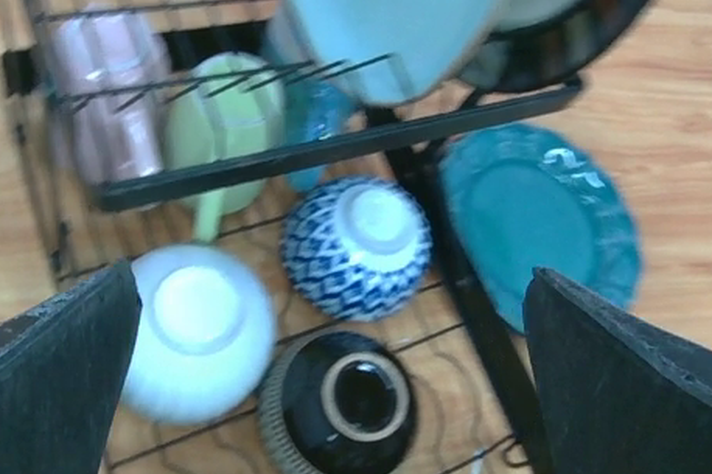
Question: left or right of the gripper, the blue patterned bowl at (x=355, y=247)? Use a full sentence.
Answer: Compared with the jaws, the blue patterned bowl at (x=355, y=247) is off to the right.

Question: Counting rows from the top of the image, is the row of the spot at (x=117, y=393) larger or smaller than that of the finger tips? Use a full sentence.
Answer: The row number is larger for the spot at (x=117, y=393).

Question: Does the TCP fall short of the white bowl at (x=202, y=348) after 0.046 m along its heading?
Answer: yes

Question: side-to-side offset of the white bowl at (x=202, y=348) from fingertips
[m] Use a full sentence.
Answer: Taken left-right from the claw, the white bowl at (x=202, y=348) is located 0.077 m to the left.

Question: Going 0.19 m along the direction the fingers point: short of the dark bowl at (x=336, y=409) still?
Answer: no

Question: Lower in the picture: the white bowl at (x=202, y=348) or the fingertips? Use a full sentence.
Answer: The white bowl at (x=202, y=348) is lower in the picture.

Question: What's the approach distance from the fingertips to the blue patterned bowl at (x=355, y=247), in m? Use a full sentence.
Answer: The forward distance from the fingertips along the approach axis to the blue patterned bowl at (x=355, y=247) is 0.188 m.

